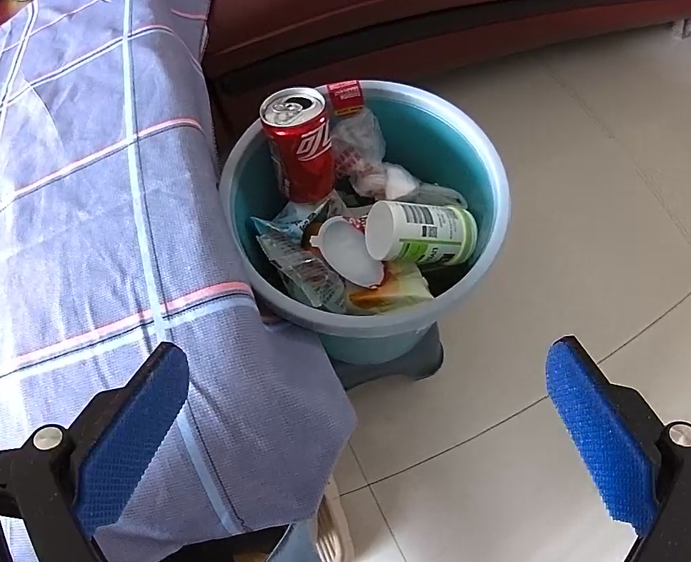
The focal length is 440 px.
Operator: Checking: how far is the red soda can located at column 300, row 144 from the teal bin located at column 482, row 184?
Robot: Around 15.6 centimeters.
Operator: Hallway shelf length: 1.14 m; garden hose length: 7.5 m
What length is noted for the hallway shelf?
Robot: 1.14 m
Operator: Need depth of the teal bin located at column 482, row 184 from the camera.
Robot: Roughly 35.3 centimeters from the viewpoint.
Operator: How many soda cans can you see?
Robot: Just one
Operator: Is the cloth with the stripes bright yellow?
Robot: No, it's bluish-purple
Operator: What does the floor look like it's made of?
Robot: It seems to be made of pale, smooth tiles.
